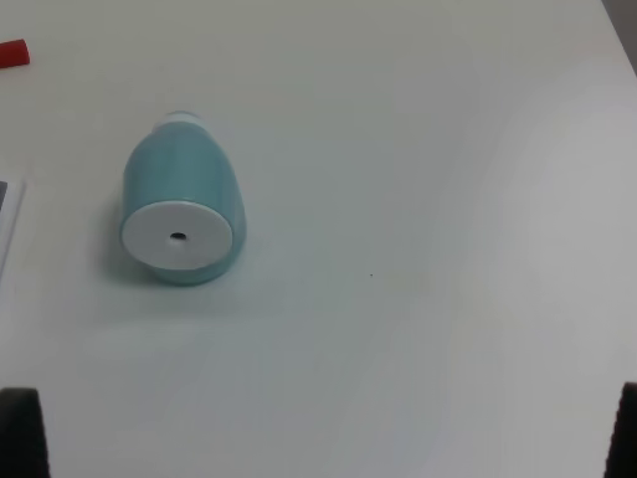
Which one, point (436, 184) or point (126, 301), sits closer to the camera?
point (126, 301)

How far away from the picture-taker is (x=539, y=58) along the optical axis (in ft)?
2.000

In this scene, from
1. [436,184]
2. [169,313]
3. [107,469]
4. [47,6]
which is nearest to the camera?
[107,469]

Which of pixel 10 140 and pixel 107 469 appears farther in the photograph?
pixel 10 140

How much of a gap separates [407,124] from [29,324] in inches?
11.56

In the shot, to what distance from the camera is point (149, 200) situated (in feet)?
1.285

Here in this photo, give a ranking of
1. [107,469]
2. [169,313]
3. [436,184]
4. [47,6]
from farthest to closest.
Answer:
[47,6]
[436,184]
[169,313]
[107,469]

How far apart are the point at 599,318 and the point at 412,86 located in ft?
0.759

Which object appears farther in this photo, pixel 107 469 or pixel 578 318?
pixel 578 318

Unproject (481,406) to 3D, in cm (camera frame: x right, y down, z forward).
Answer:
(8.9, 9.2, 41.6)

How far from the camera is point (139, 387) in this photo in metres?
0.419

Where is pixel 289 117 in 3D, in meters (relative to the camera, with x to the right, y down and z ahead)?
(-0.021, -0.090, 0.561)

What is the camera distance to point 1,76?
1.912 feet

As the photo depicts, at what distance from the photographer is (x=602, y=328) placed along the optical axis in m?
0.450

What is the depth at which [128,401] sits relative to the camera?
1.359 ft

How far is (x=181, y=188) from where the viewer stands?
1.295 feet

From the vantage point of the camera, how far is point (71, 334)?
0.440 metres

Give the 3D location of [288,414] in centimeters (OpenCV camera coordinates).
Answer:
(-1.6, 9.6, 41.2)

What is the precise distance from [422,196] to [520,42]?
0.194 metres

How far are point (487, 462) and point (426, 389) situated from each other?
50mm

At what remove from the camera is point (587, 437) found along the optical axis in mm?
406

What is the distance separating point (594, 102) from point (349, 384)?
307 mm

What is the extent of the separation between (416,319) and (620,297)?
0.126 metres
